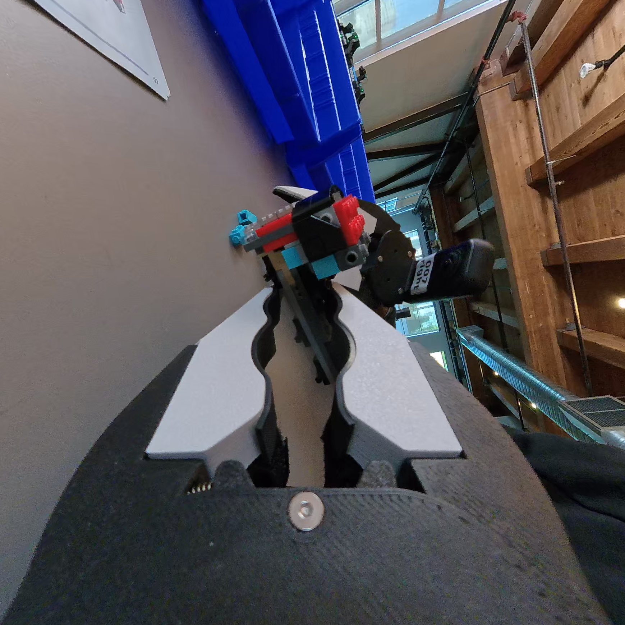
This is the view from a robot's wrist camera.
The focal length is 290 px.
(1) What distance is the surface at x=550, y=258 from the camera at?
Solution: 165.3 inches.
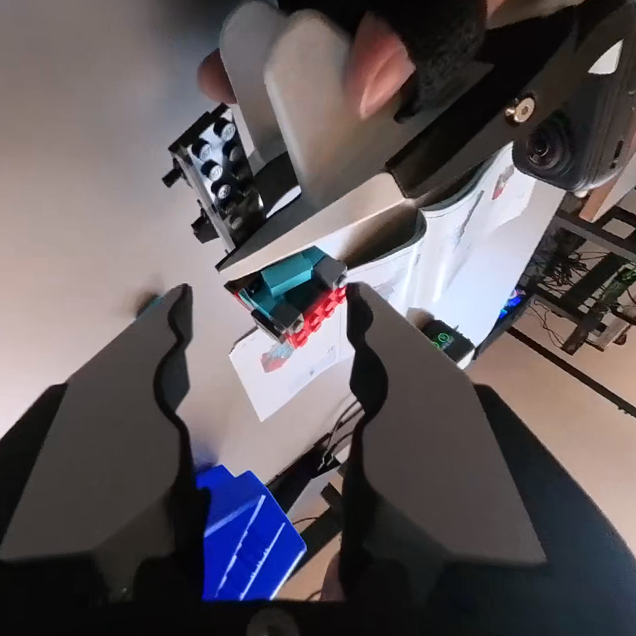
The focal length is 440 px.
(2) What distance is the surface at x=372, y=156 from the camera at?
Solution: 5.4 inches.
